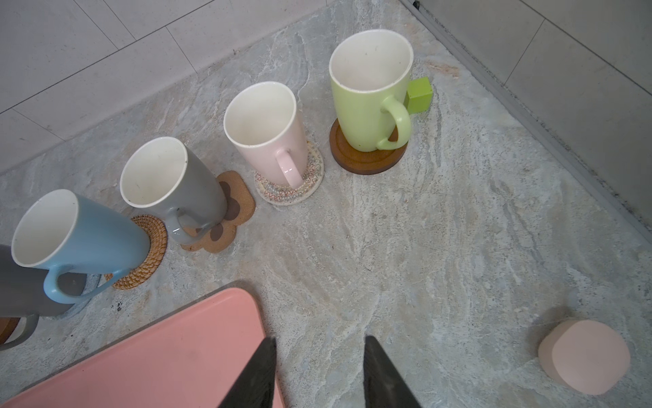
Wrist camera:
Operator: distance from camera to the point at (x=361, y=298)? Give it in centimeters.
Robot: About 26.3 centimeters
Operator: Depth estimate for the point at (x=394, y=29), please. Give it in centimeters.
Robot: About 39.6 centimeters
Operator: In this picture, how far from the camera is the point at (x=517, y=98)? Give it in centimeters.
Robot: About 35.8 centimeters
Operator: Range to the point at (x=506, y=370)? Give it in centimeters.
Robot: About 21.6 centimeters
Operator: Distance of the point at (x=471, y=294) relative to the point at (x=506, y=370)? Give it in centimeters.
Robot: About 6.6 centimeters
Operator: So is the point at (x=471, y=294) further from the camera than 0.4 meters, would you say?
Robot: No
